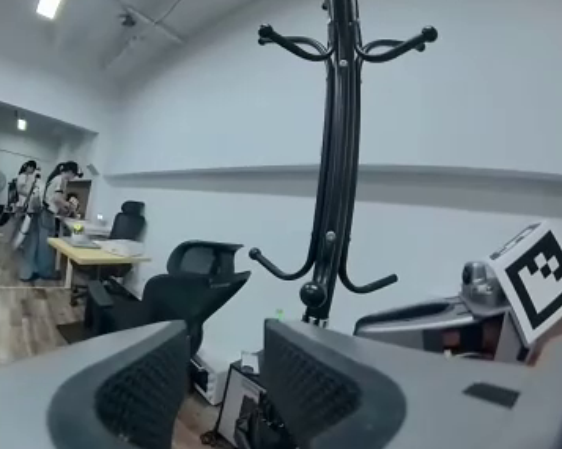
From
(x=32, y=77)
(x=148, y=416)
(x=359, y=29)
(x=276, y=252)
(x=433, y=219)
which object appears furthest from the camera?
(x=32, y=77)

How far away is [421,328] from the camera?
186mm

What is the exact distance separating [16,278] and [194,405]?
2523mm

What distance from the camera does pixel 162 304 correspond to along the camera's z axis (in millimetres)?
801

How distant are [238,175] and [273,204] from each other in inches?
14.79

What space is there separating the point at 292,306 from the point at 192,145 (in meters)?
1.465

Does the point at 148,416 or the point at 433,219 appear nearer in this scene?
the point at 148,416

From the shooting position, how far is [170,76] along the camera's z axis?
7.050 feet

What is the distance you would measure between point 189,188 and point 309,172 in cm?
109.5

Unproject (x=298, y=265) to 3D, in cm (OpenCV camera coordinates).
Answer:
(10.4, 23.8, 140.9)

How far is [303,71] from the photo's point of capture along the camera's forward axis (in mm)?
1380

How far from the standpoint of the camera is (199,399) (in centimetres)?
121.7

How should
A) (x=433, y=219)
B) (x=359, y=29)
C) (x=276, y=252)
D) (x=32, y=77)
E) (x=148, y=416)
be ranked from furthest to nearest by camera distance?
(x=32, y=77) > (x=276, y=252) > (x=433, y=219) > (x=359, y=29) > (x=148, y=416)

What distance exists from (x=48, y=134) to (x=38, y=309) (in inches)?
134.90

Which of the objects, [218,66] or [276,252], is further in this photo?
[218,66]

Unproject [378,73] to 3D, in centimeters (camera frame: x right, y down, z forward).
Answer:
(56.4, -79.4, 115.6)

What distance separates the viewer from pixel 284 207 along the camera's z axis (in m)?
1.493

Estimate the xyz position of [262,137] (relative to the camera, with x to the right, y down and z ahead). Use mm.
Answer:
(-109, -565, 1495)

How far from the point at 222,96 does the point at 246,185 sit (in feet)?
2.550

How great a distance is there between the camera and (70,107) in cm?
231.5

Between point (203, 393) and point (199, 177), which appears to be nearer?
point (203, 393)

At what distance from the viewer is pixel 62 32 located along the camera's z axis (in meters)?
1.651

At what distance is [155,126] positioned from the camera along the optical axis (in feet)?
7.157
